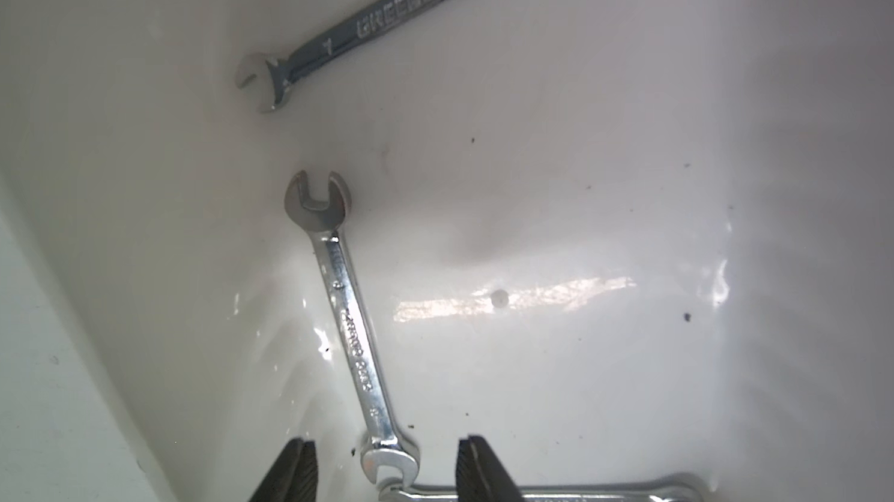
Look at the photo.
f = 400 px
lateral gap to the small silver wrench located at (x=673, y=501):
Right 10.5 centimetres.
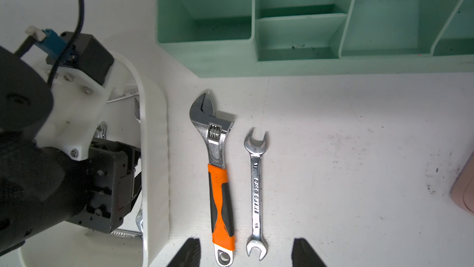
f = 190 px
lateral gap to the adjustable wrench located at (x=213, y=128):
Left 3.4 centimetres.
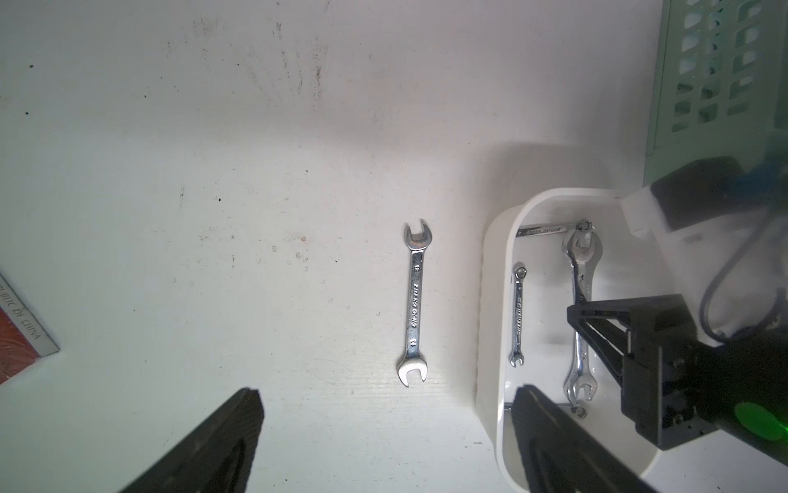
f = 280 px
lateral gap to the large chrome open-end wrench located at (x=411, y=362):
Right 2.1 centimetres.
